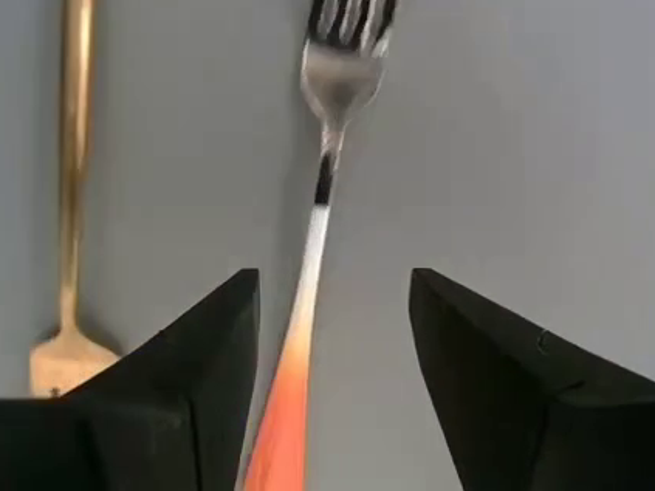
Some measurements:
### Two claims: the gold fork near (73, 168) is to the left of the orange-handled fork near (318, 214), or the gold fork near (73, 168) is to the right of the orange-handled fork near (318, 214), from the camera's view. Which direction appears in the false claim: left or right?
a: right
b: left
a

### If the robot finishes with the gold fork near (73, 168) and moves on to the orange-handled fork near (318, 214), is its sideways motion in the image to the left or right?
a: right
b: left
a

